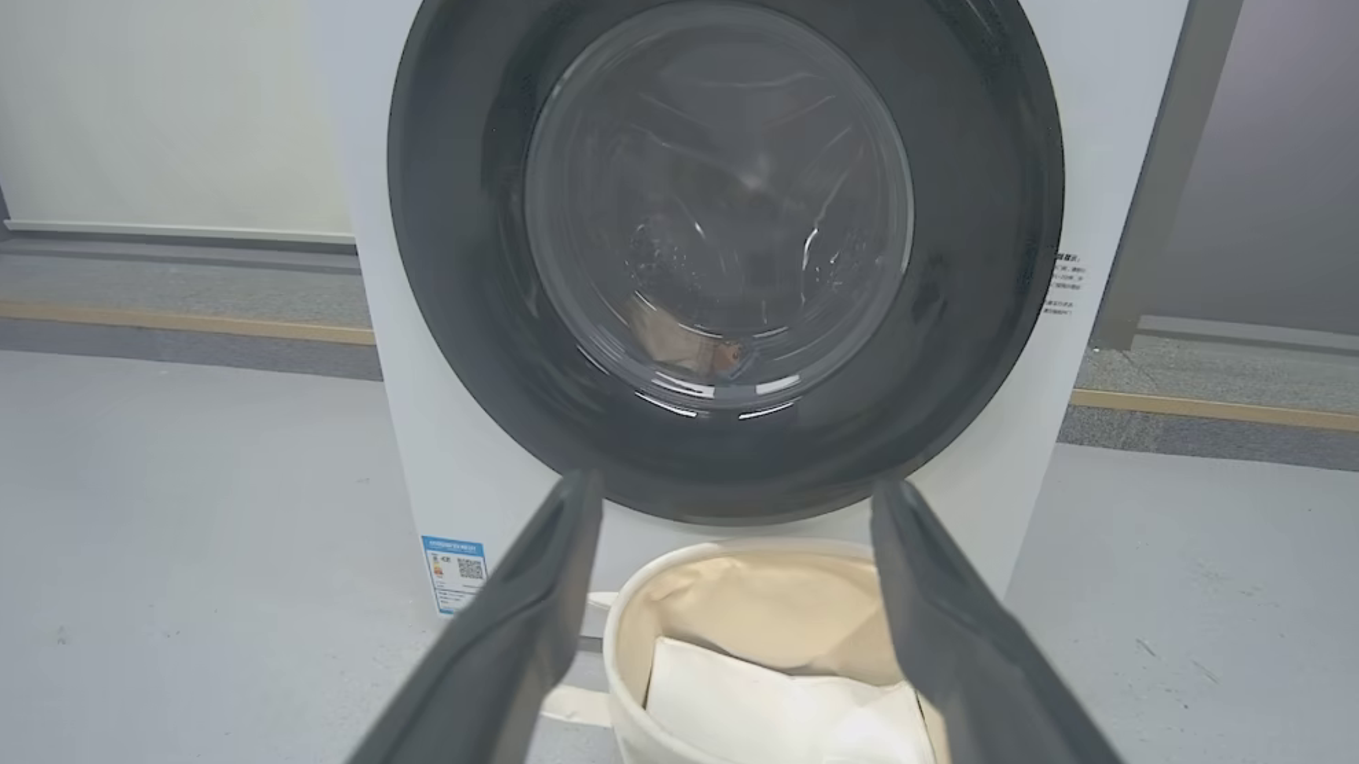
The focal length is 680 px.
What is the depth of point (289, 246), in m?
1.502
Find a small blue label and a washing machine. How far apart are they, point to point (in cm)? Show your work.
Small blue label: at (452, 557), depth ≈ 70.6 cm
Washing machine: at (739, 165), depth ≈ 51.7 cm
Offset across the image ≈ 45.7 cm
Depth offset = 70.6 - 51.7 = 18.9 cm
Distance = sqrt(offset across the image^2 + depth offset^2) = sqrt(45.7^2 + 18.9^2) = 49.5 cm
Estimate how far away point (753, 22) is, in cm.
45.5
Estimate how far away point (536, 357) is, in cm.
56.8
